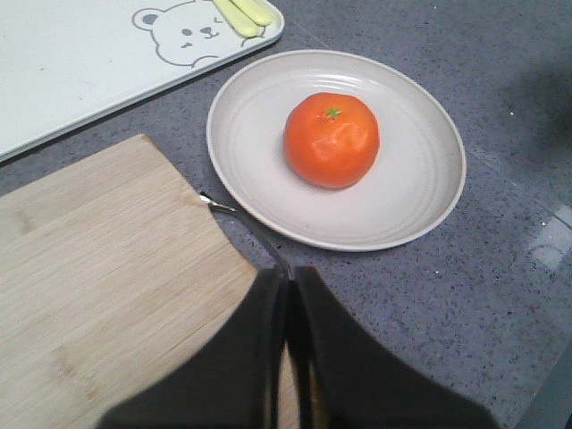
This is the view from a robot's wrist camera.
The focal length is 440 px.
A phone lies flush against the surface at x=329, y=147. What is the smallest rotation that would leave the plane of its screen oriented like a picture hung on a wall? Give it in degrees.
45°
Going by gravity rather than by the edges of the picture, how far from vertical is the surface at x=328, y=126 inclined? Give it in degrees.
66°
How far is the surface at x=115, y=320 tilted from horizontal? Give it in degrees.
2°
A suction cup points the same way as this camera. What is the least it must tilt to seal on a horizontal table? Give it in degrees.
33°
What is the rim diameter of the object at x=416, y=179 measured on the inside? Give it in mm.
189 mm
